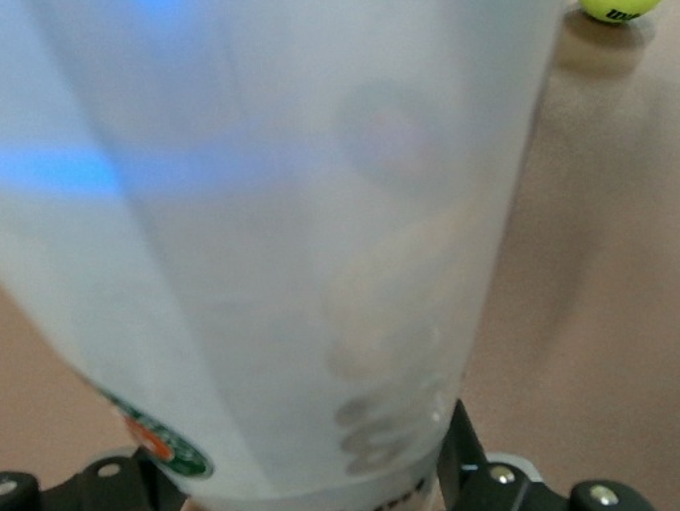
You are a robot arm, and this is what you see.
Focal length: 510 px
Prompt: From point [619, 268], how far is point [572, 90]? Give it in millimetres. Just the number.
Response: 145

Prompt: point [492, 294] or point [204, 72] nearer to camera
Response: point [204, 72]

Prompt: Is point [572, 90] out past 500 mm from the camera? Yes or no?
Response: no

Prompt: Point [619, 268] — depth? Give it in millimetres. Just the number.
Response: 240

